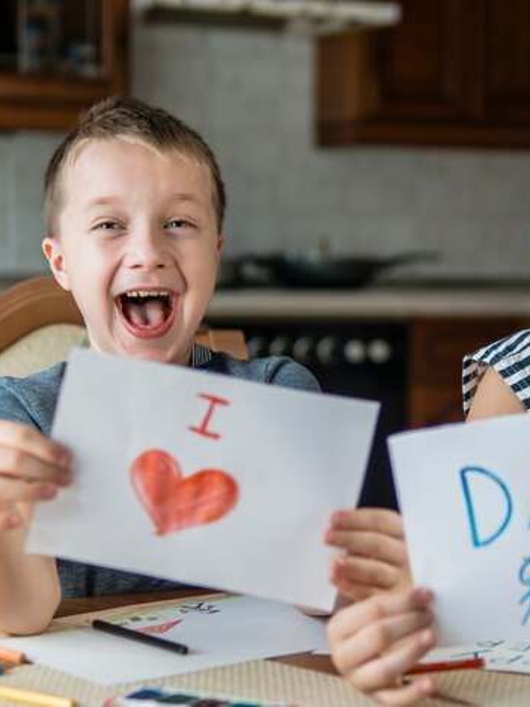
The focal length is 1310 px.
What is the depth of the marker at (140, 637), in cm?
97.8
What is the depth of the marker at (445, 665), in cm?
93.2
